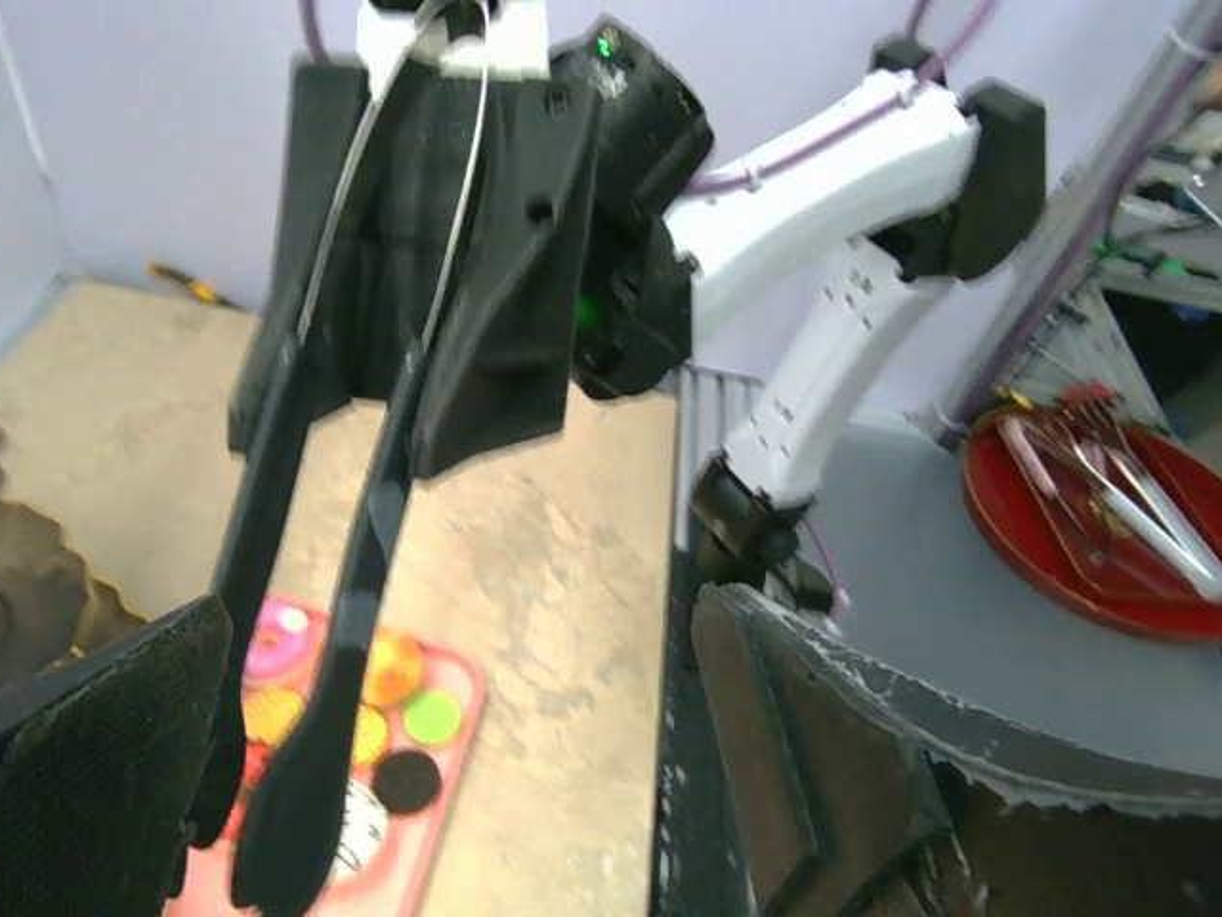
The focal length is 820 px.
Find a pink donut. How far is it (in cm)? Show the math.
Position in the image: (277, 648)
Edges: (269, 678), (290, 607)
Size in pixels = √((290 - 269)² + (678 - 607)²) = 74 px
Physical size ≈ 5.7 cm
Distance from the camera = focal length · physical size / size in pixels = 820 · 5.7 / 74 = 63.2 cm
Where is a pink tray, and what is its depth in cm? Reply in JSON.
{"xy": [396, 874], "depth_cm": 54.1}
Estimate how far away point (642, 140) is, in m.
0.303
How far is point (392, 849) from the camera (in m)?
0.553
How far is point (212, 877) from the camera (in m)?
0.526
